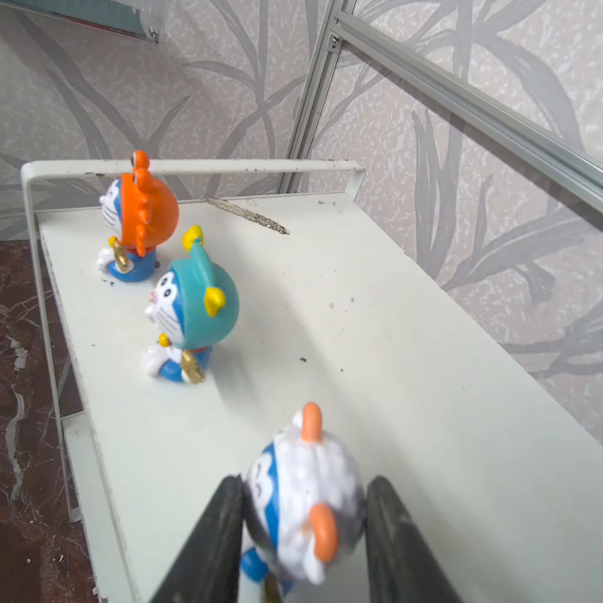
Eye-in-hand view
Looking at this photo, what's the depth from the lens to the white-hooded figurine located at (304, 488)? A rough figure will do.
8 cm
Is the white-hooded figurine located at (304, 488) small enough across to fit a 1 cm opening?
Nope
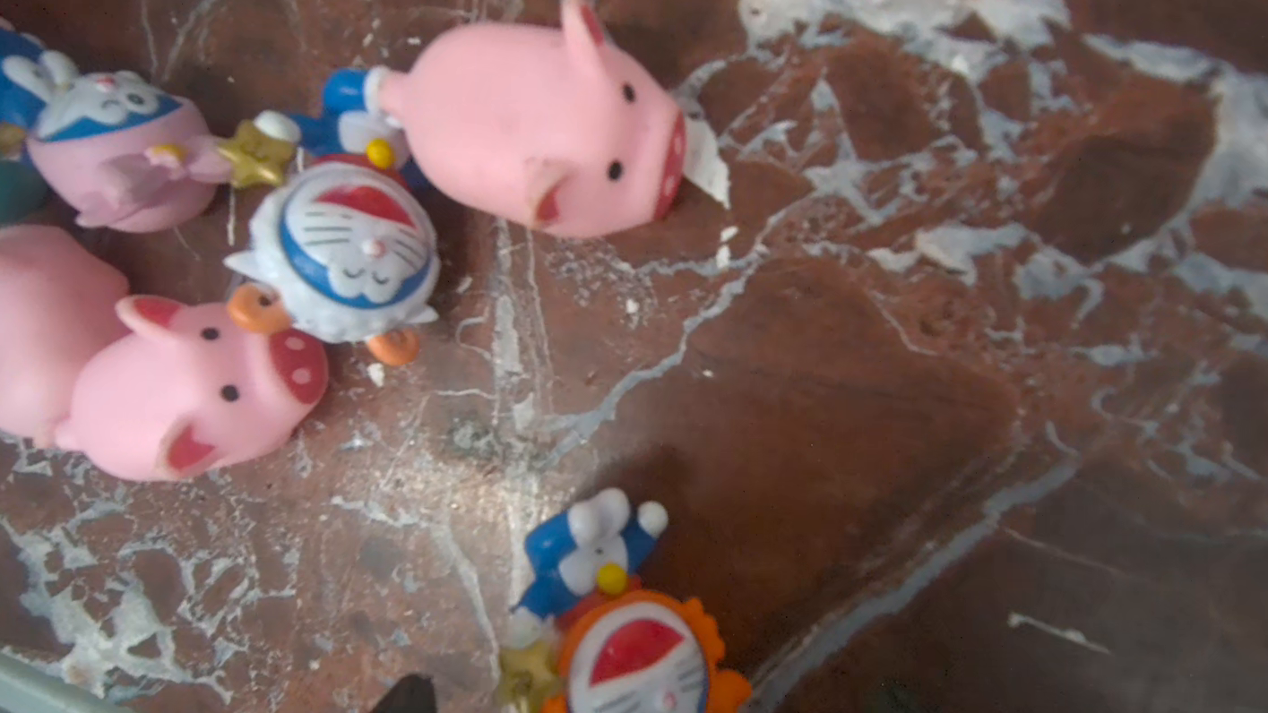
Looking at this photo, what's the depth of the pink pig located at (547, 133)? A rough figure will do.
9 cm
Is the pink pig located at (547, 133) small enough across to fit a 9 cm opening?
Yep
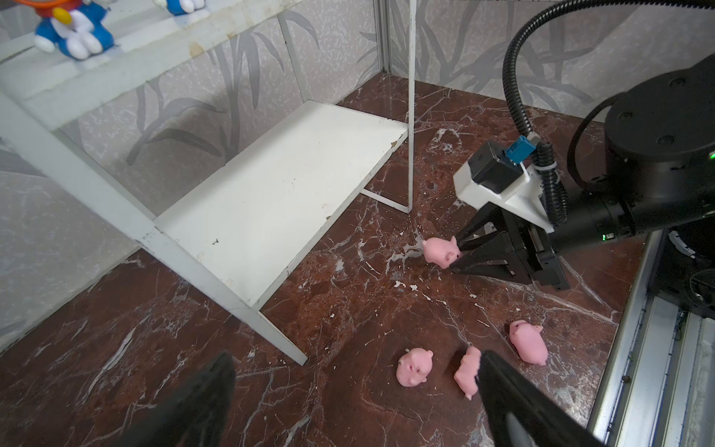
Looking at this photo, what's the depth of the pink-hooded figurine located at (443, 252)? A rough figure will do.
30 cm
